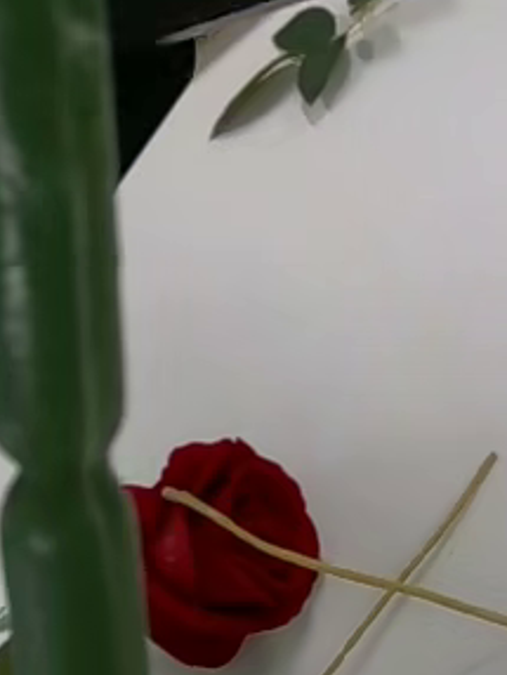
The range from the camera to pixel <324, 319> is 0.484m.
The scene depth at pixel <314, 142> is 0.571m.
Measured from the camera, pixel <461, 128> is 0.510m away.
Pixel <387, 600> appears at a camera distance of 0.375m.
Seen from the camera, pixel <357, 397> lies at a depth of 0.444m.
